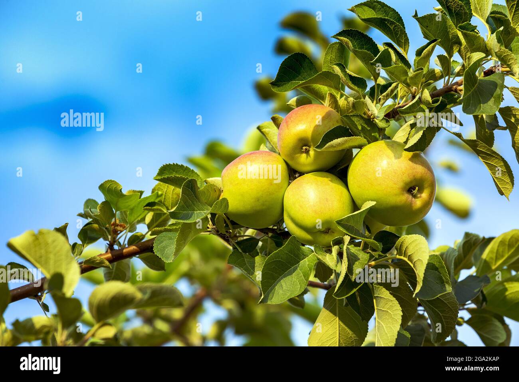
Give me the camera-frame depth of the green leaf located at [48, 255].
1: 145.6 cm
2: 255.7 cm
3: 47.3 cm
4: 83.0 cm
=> 3
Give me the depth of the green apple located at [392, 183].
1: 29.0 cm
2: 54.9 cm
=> 2
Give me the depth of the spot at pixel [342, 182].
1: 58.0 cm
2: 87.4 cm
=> 1
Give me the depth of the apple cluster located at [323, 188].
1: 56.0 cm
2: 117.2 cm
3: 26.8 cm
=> 1
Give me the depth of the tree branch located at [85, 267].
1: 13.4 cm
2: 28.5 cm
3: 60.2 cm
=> 3
